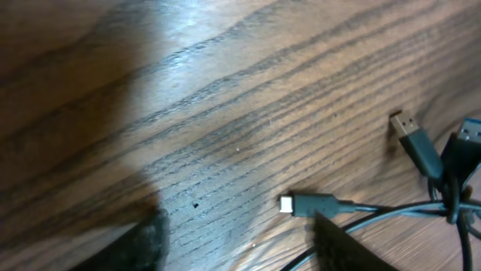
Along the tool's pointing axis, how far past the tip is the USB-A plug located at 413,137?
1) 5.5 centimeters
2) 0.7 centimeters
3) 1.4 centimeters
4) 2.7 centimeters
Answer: 1
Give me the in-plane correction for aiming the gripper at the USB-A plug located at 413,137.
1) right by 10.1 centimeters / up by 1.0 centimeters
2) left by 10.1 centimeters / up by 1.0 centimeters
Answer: 1
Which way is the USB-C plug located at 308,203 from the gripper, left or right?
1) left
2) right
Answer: 2
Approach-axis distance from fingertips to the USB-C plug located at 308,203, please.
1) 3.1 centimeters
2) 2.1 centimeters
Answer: 1
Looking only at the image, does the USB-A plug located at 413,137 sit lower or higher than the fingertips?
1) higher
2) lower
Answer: 1
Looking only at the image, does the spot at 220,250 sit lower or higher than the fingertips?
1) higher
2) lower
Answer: 2
